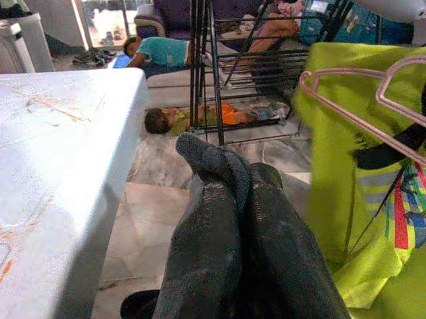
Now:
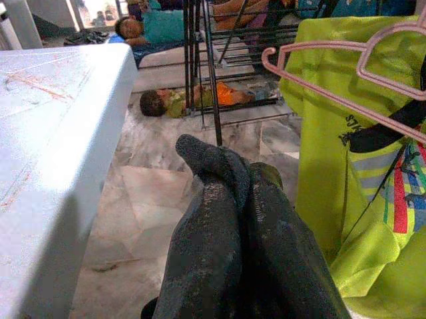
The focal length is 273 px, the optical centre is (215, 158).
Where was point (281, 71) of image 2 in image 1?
moved
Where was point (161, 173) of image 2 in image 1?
[163, 190]
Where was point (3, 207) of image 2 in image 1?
[29, 228]
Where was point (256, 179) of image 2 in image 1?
on the gripper
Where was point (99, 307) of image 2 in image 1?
out of view
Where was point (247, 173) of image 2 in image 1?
on the gripper
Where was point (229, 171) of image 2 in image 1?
on the gripper
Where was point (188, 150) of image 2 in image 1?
on the gripper
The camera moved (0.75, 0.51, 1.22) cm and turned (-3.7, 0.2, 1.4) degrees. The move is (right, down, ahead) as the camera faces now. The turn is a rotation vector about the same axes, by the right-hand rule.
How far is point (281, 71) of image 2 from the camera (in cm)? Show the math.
Match in image 1: it moved, so can't triangulate
Estimated depth ≈ 43.2 cm
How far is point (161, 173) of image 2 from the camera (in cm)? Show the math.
Match in image 1: (163, 190)
Lens distortion: small
With the camera's turn undone = (163, 190) rotated by (3.7, -0.2, -1.4) degrees = (163, 174)
Disparity in x = 163 − 161 = 2 px, too small to triangulate
Estimated depth ≈ 113.1 cm
